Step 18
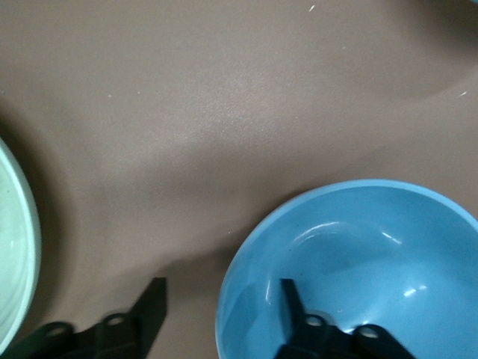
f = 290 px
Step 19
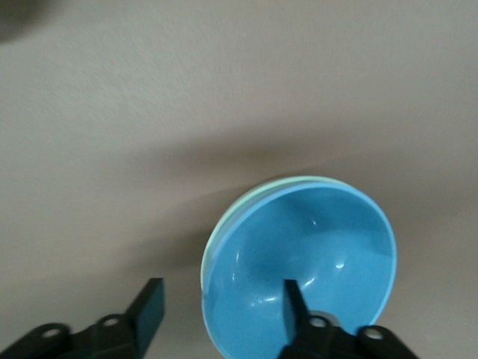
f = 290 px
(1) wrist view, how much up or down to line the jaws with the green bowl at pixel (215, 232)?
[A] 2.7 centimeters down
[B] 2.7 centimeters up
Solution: [B]
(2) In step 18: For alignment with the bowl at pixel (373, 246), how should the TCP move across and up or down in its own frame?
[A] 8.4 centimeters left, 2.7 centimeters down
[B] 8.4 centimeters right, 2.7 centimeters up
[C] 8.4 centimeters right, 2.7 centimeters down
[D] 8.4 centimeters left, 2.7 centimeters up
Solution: [B]
